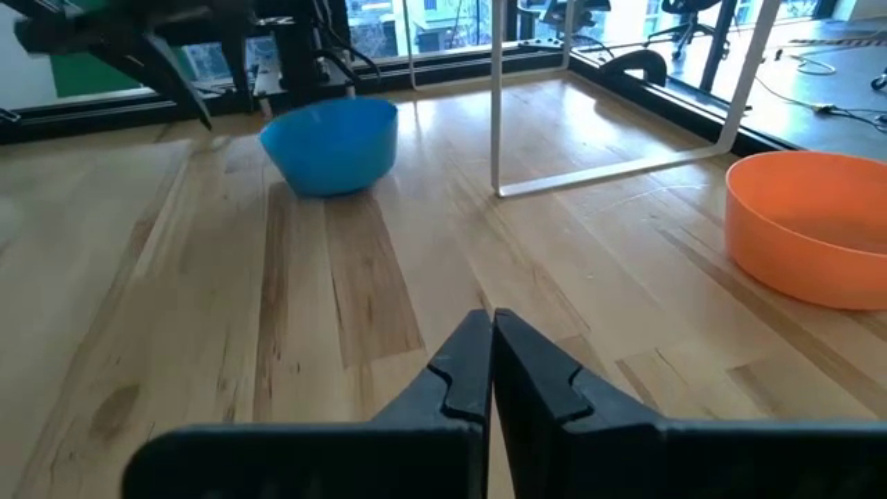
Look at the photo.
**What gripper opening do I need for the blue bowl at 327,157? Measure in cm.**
That'd be about 9.9 cm.

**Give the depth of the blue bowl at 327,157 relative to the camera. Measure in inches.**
13.7 in, roughly.

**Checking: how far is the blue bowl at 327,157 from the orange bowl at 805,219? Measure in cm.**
My estimate is 33.9 cm.

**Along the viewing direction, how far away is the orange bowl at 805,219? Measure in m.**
Somewhere near 0.306 m.

